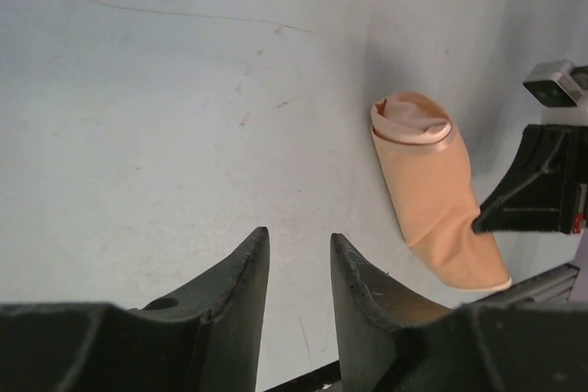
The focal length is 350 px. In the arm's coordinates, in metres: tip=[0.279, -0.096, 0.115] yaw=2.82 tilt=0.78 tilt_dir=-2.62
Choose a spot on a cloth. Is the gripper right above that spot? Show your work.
Cloth: at (418, 142)
Where the gripper would land: (211, 181)
Error right in the image ≈ 0.156 m
Error up in the image ≈ 0.016 m
Image right, in the arm's axes = (cos(yaw), sin(yaw)) = (cos(2.82), sin(2.82)) = (-0.949, 0.316)
Image up, in the arm's axes = (-sin(yaw), cos(yaw)) = (-0.316, -0.949)
Move = error right * image right + error up * image up = 0.156 * (-0.949, 0.316) + 0.016 * (-0.316, -0.949) = (-0.153, 0.034) m
Target = tip + move = (0.279, -0.096) + (-0.153, 0.034) = (0.126, -0.062) m
Length of the move = sqrt((-0.153)^2 + 0.034^2) = 0.157 m
Lined up (within 0.02 m)? 0.157 >= 0.02, so no
